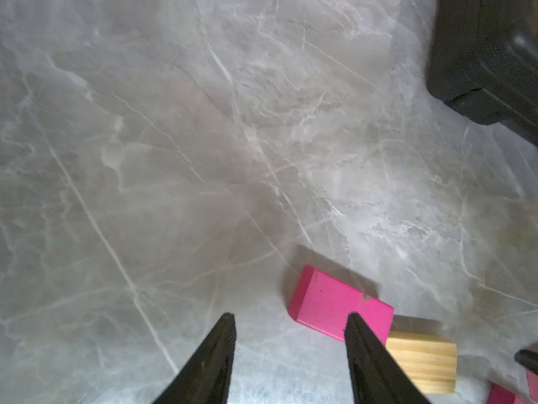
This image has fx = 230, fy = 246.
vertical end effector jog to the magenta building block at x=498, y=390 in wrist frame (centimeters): down by 11.2
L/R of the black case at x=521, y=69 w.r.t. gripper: right
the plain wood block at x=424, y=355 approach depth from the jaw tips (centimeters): 2.4
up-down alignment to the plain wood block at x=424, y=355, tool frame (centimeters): down by 5.9
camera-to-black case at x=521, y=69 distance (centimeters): 14.5
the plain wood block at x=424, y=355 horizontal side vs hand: right
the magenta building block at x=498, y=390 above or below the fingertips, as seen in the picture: below
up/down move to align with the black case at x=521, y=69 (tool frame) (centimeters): up by 9.2
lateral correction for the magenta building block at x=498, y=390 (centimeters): right by 16.0
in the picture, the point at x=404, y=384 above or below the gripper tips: below
